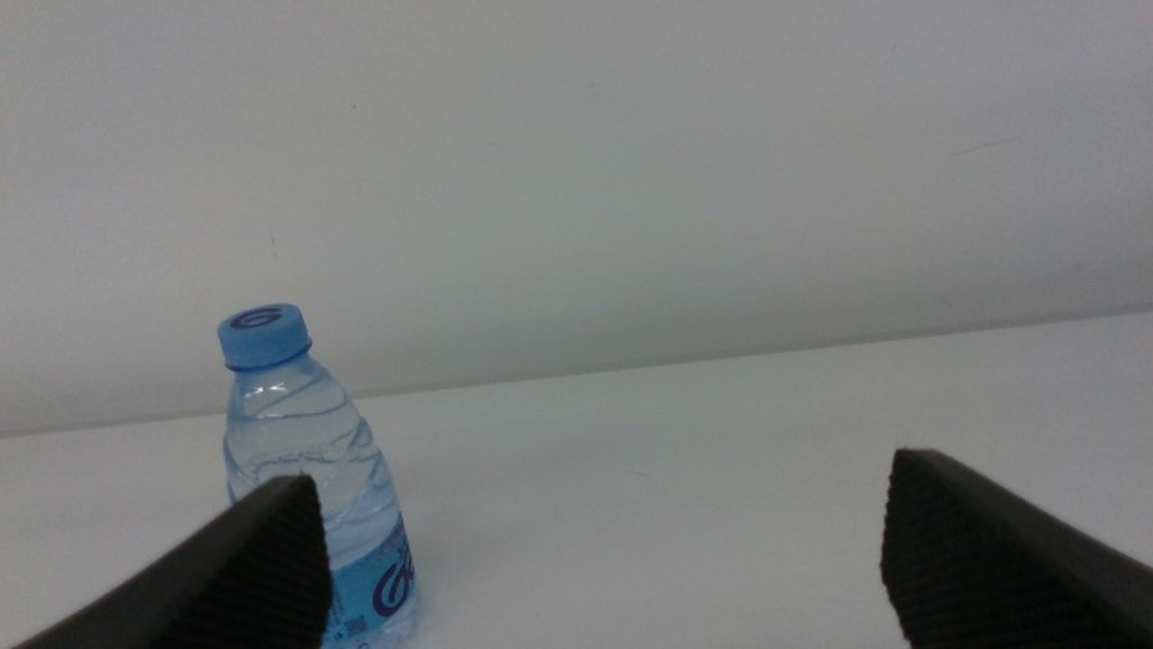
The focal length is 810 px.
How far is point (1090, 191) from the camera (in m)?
0.640
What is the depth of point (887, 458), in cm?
47.6
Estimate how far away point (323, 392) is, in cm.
33.6
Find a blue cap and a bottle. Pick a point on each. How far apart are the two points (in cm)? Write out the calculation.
Blue cap: pixel (262, 334), depth ≈ 32.7 cm
Bottle: pixel (298, 431), depth ≈ 32.6 cm
Gap in the image plane ≈ 4.2 cm
Depth gap = 32.7 − 32.6 = 0.1 cm
Distance = √(gap in the image plane² + depth gap²) = √(4.2² + 0.1²) = 4.2 cm
